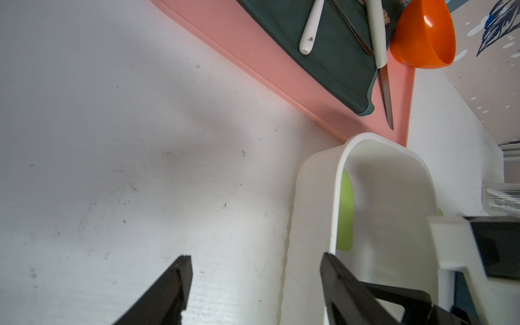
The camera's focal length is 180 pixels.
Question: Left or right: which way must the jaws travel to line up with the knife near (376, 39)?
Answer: Right

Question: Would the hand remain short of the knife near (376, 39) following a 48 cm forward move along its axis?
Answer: No

